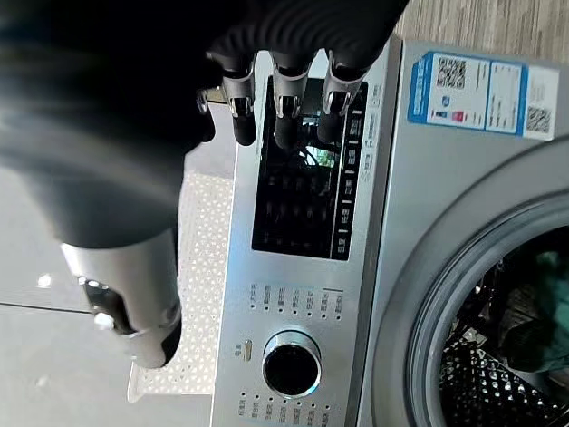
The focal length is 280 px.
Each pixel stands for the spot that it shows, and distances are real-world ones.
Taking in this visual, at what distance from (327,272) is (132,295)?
8.96 inches

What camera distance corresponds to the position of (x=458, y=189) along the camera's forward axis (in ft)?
0.93

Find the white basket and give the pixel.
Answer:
[197, 269]

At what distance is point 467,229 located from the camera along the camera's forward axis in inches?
11.20

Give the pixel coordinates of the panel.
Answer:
(304, 191)

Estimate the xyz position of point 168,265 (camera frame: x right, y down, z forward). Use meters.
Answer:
(-0.030, 0.014, 0.073)

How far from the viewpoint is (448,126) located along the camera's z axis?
0.28 m

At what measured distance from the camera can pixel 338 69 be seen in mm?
107

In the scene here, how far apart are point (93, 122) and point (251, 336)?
0.28m

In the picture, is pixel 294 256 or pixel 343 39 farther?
pixel 294 256

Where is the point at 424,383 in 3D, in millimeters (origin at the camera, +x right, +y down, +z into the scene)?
(139, 169, 287)

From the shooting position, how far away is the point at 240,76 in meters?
0.14

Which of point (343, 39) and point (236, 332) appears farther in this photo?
point (236, 332)

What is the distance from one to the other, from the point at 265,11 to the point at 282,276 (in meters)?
0.24

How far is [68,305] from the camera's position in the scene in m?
0.51

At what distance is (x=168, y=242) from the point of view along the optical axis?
69mm

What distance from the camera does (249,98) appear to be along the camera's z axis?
0.525 feet

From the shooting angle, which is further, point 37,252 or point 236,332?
point 37,252

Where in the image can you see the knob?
[290, 363]

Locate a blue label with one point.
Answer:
(469, 92)

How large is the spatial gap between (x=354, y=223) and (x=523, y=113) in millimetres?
186
